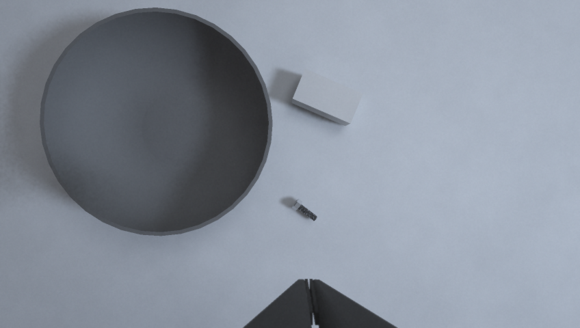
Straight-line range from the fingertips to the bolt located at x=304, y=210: 11.7 centimeters.
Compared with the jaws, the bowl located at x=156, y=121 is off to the left.
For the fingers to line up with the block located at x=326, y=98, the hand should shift 2.4 centimeters right.
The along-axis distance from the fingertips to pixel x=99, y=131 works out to 10.1 centimeters.
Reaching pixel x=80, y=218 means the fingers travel 20.4 centimeters left, 0.3 centimeters up and 11.5 centimeters forward.
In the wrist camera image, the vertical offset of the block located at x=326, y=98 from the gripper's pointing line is 11.3 centimeters up.
